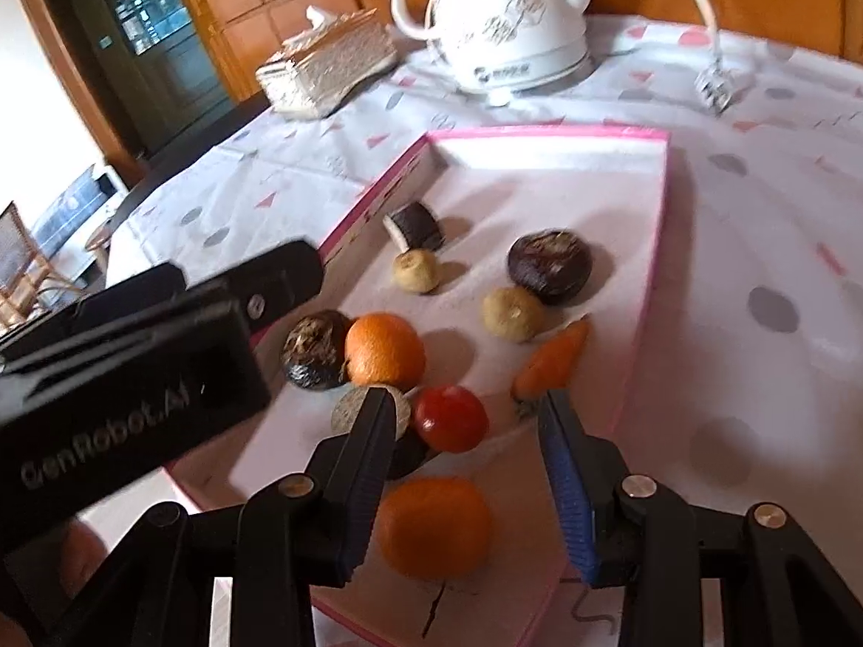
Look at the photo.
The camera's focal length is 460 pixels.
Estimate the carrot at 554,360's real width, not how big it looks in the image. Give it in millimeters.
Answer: That'd be about 19 millimeters.
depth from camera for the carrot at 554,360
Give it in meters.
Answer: The carrot at 554,360 sits about 0.180 meters away.
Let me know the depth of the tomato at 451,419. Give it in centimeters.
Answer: It's about 16.6 centimeters away.
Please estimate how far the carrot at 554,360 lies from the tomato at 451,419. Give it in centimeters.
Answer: They're about 4.8 centimeters apart.
